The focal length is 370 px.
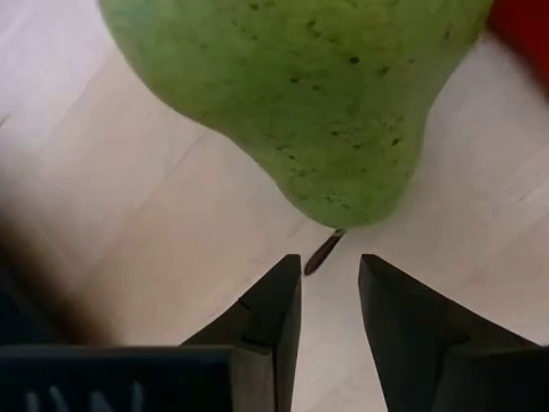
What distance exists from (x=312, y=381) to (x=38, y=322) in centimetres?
11.2

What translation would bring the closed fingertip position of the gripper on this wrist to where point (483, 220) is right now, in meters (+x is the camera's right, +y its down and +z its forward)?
(0.053, -0.015, 0.009)

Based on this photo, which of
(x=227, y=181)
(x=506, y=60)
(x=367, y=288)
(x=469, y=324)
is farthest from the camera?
(x=227, y=181)

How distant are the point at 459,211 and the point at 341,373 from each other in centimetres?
7.4

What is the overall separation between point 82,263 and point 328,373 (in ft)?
0.375

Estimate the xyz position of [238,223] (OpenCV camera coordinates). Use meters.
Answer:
(-0.013, 0.007, 0.142)

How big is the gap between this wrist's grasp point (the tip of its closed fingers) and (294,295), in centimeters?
3.2

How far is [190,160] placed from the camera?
144 mm

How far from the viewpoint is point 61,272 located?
0.555ft

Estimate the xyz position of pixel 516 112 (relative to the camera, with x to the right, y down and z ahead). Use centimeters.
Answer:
(7.5, -2.9, 11.1)

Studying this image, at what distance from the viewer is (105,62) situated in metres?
0.148

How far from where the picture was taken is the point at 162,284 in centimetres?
15.5

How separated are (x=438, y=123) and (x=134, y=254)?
12.7cm

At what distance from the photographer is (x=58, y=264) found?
0.168 metres

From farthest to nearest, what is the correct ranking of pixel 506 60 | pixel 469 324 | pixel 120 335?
pixel 120 335
pixel 506 60
pixel 469 324

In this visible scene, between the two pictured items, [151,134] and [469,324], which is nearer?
[469,324]

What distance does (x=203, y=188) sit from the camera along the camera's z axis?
0.144 meters

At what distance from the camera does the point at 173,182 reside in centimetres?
14.8

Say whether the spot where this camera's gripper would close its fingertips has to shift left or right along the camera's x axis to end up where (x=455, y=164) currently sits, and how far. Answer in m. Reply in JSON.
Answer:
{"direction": "right", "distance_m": 0.044}

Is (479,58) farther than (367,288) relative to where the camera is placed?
Yes

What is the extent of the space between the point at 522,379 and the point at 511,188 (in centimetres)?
9.4

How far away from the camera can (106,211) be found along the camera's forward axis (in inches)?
6.20

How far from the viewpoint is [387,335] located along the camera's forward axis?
0.076 metres

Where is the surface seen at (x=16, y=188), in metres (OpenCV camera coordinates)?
(-0.113, -0.008, 0.166)

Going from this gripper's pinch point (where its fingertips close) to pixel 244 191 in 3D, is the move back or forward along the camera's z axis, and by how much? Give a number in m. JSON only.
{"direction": "forward", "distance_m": 0.031}

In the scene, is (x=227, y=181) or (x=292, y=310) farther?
(x=227, y=181)

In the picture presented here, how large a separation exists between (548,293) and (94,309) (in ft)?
0.595
